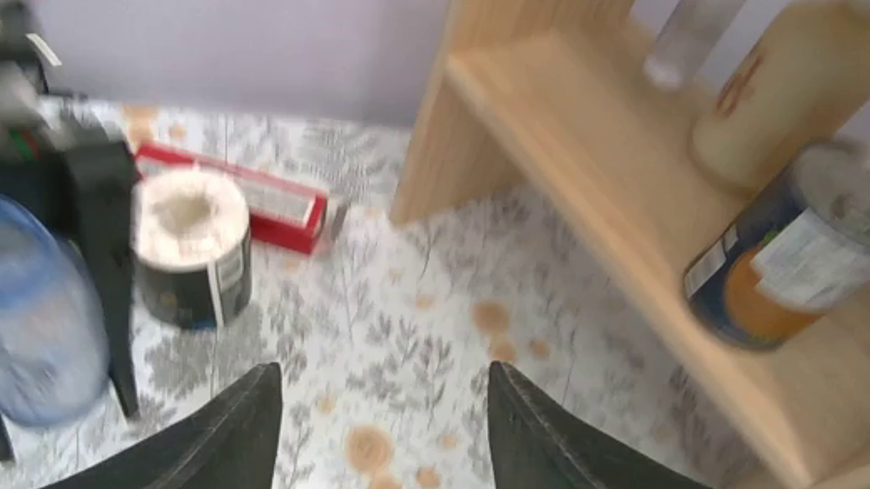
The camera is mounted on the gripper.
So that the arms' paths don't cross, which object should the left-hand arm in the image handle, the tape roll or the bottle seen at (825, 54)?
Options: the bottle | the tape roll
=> the tape roll
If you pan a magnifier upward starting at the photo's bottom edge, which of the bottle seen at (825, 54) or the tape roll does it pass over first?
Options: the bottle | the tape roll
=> the tape roll
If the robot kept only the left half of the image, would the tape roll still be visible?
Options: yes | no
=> yes
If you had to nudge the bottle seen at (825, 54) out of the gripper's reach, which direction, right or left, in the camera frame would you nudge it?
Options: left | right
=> right
